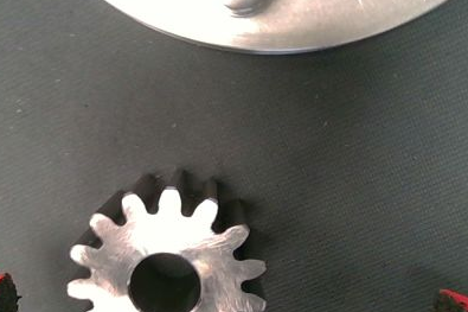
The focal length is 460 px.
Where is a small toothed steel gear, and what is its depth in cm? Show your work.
Pixel: (170, 231)
Opposite edges: (69, 282), (242, 282)
Apparent size = 242 - 69 = 173 px
True size ~ 3.6 cm
Depth = focal length * true size / apparent size = 460 * 3.6 / 173 = 9.6 cm
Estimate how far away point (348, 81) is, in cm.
10.7
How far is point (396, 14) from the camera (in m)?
0.101
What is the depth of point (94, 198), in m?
0.117
